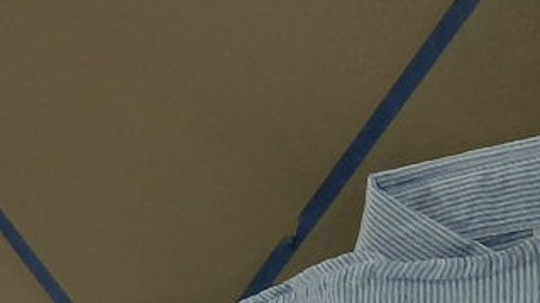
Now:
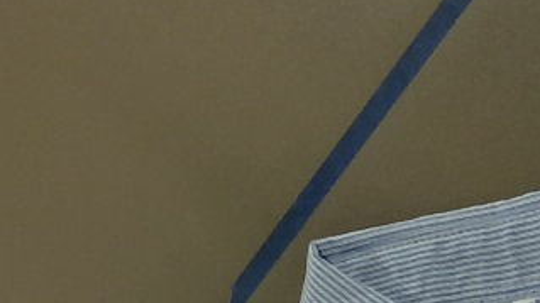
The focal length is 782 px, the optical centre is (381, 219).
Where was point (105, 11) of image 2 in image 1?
out of view
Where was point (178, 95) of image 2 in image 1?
[247, 44]
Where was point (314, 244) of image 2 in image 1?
[372, 177]
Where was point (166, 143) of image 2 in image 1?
[237, 88]
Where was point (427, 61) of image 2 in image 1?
[475, 8]
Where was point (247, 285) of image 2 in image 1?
[312, 215]
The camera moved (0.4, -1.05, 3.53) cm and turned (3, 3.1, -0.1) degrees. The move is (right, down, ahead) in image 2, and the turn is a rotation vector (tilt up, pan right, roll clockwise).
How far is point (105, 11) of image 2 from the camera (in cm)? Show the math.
Match in image 1: out of view, so can't triangulate
Depth by eye ≈ 38.0 cm
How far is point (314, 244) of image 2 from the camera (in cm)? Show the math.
Match in image 1: (372, 177)
Lens distortion: small
Corrected for the turn = (372, 177) rotated by (-3, -3.1, 0.1) degrees = (330, 218)
Parallax in y = 218 - 244 = -26 px
Pixels from centre = 218 - 219 = -1 px
Depth = (focal length × move down - pixels from centre × move ahead) / parallax = (782 × (-1.05) - (-1) × 3.53) / (-26) = (-821.1 - (-3.53)) / (-26) = -817.57 / (-26) = 31.4 cm
